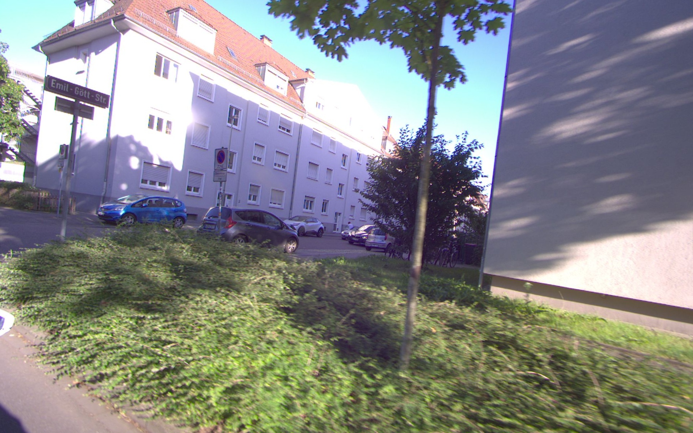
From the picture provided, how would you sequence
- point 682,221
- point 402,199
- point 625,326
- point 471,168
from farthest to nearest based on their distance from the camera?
point 471,168, point 402,199, point 682,221, point 625,326

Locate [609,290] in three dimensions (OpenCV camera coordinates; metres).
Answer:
(5.64, 1.33, 7.68)

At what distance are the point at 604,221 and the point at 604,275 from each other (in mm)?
1136

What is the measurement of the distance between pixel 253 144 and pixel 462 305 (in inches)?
930

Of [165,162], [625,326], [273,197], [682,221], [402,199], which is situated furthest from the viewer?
[273,197]

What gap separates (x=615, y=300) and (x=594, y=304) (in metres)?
0.39

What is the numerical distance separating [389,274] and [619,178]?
5758 millimetres

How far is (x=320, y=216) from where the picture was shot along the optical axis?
35.5m

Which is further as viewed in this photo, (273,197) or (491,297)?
(273,197)

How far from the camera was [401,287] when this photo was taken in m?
8.05

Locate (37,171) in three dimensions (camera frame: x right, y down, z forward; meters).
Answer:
(-21.22, -3.60, 24.32)

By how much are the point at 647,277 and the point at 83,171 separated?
25.9 metres

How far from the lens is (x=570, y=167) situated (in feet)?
26.9

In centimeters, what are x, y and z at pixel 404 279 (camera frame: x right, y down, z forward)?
(144, 130, 902)

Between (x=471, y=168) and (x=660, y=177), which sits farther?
(x=471, y=168)

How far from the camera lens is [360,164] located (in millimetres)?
41076

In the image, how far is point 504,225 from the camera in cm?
882

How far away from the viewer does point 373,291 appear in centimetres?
759

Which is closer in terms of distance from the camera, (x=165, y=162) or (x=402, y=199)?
(x=402, y=199)

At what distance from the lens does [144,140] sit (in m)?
20.4

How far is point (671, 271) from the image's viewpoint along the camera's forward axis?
23.6ft

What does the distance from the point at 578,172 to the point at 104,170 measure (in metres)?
22.2

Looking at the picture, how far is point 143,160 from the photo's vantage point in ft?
66.9
